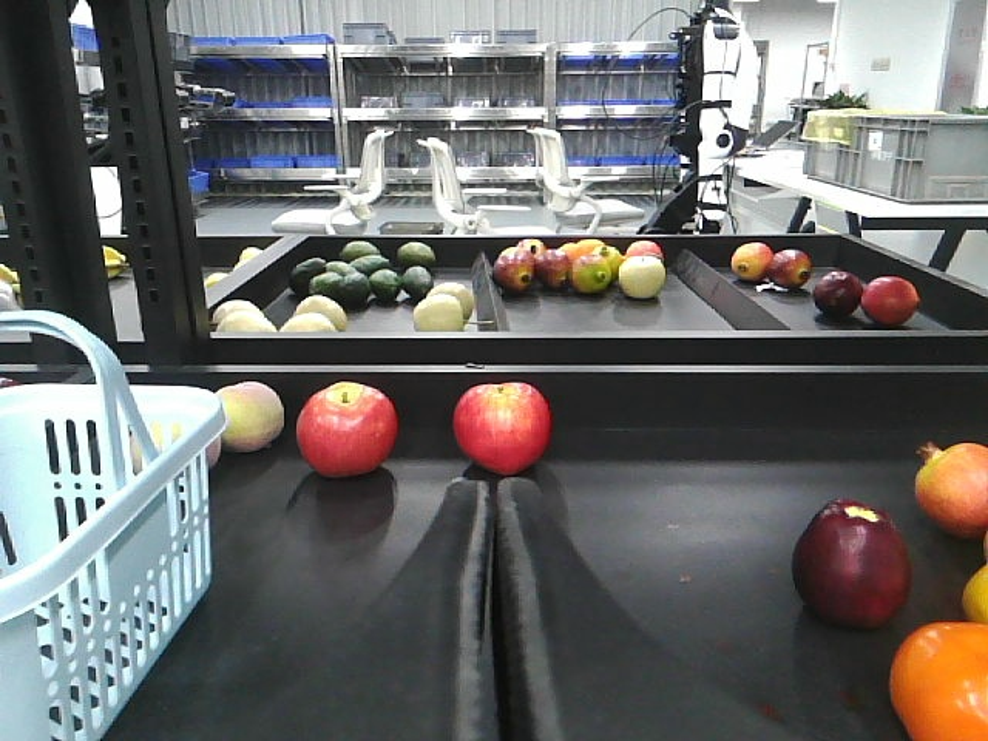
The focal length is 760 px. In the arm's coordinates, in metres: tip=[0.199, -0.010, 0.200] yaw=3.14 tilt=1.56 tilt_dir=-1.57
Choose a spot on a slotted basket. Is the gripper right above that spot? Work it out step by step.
Slotted basket: pixel (104, 516)
Going straight down, the gripper lands: below the image
Offset right in the image ≈ -0.199 m
Offset up in the image ≈ 0.246 m
Image right, in the arm's axes = (cos(yaw), sin(yaw)) = (cos(3.14), sin(3.14)) = (-1.000, 0.002)
Image up, in the arm's axes = (-sin(yaw), cos(yaw)) = (-0.002, -1.000)
Move = offset right × image right + offset up × image up = -0.199 × (-1.000, 0.002) + 0.246 × (-0.002, -1.000) = (0.199, -0.246) m
Target = tip + move = (0.199, -0.010) + (0.199, -0.246) = (0.398, -0.256) m
Distance to move = √(0.199² + (-0.246)²) = 0.316 m
Lined up (within 0.02 m)? 0.316 ≥ 0.02, so no
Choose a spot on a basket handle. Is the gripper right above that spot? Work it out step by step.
Basket handle: pixel (33, 320)
Going straight down, the gripper lands: below the image
Offset right in the image ≈ -0.241 m
Offset up in the image ≈ 0.292 m
Image right, in the arm's axes = (cos(yaw), sin(yaw)) = (cos(3.14), sin(3.14)) = (-1.000, 0.002)
Image up, in the arm's axes = (-sin(yaw), cos(yaw)) = (-0.002, -1.000)
Move = offset right × image right + offset up × image up = -0.241 × (-1.000, 0.002) + 0.292 × (-0.002, -1.000) = (0.240, -0.292) m
Target = tip + move = (0.199, -0.010) + (0.240, -0.292) = (0.439, -0.302) m
Distance to move = √(0.240² + (-0.292)²) = 0.378 m
Lined up (within 0.02 m)? 0.378 ≥ 0.02, so no
